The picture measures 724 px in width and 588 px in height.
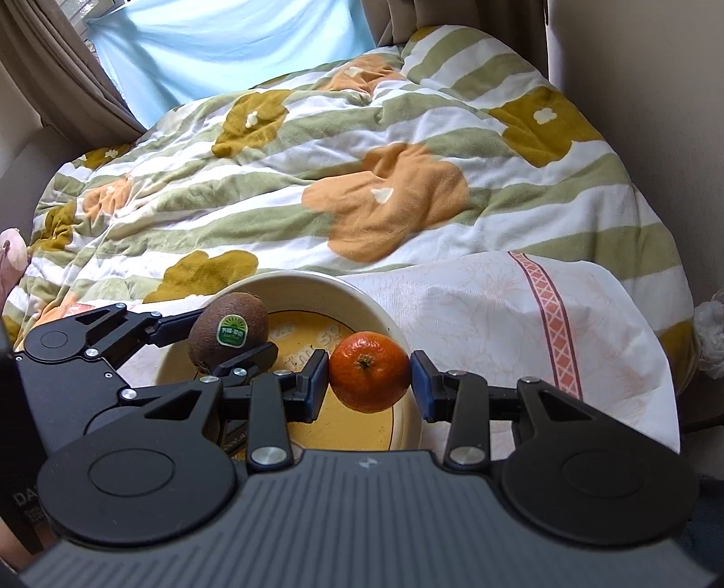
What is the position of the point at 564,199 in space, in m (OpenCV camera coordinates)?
(0.298, -0.118, 0.434)

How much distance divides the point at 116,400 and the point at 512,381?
0.22 metres

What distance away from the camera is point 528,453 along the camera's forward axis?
0.05m

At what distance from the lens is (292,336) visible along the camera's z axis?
0.24 metres

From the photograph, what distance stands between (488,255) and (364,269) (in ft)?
0.80

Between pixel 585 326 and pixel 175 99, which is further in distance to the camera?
pixel 175 99

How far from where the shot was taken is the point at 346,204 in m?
0.55

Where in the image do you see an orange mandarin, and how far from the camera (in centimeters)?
(369, 371), 12.3 centimeters

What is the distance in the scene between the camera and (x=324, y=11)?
3.168ft

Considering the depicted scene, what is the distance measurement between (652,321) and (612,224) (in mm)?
145

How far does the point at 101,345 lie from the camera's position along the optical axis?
138 mm

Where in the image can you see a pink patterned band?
(550,312)

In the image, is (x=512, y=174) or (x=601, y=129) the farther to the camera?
(x=601, y=129)

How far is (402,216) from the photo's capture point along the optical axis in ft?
1.68

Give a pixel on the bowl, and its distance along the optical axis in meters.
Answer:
(317, 285), 0.226 meters

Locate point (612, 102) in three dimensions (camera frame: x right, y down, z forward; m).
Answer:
(0.655, -0.468, 0.625)

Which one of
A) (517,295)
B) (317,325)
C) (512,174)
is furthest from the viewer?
(512,174)

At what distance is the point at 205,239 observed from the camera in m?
0.63

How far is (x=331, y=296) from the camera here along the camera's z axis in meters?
0.22

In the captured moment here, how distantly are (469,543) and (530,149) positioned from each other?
2.065ft

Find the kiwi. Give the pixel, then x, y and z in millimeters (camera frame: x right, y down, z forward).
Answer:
(229, 333), at (-80, 32, 185)
